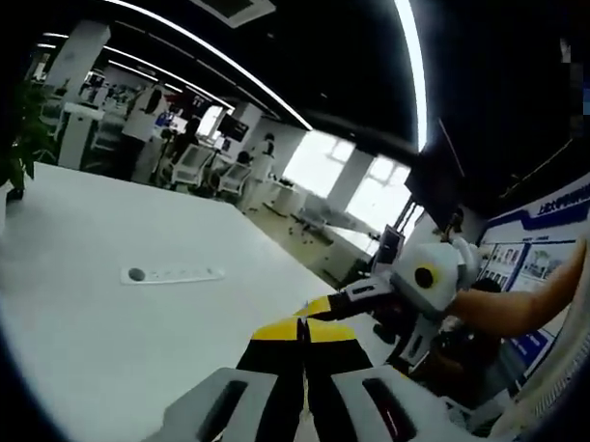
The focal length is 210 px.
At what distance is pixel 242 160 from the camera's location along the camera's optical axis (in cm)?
307.0

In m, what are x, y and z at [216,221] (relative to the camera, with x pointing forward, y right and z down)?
(0.867, -0.349, 0.002)

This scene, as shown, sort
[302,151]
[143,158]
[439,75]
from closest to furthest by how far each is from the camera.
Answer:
[439,75] → [143,158] → [302,151]

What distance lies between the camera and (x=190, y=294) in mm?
401

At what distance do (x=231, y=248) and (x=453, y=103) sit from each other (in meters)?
2.94

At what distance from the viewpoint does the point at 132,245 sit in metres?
0.41

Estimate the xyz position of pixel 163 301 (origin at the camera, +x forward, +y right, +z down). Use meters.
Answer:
(0.333, -0.271, 0.163)

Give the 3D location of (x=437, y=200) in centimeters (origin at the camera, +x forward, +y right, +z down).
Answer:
(81.6, 69.2, -10.3)

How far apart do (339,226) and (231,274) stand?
474.0 cm

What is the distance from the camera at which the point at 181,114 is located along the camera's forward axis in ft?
8.42

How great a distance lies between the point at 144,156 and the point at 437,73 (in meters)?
3.80

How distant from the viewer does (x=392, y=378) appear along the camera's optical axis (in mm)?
43

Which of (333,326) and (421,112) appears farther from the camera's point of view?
(421,112)

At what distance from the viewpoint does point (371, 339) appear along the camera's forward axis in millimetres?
567

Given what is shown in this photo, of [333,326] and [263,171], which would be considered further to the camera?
[263,171]

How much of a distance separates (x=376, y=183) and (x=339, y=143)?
62.53 inches

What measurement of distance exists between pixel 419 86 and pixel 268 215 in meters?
3.99

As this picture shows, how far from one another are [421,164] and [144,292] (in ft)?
3.17

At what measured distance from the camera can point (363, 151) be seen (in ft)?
16.74

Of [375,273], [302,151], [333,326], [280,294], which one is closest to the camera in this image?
[333,326]

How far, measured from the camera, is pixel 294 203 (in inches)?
197.49

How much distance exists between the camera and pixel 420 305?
6.69 inches

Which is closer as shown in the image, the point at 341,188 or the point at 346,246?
the point at 346,246
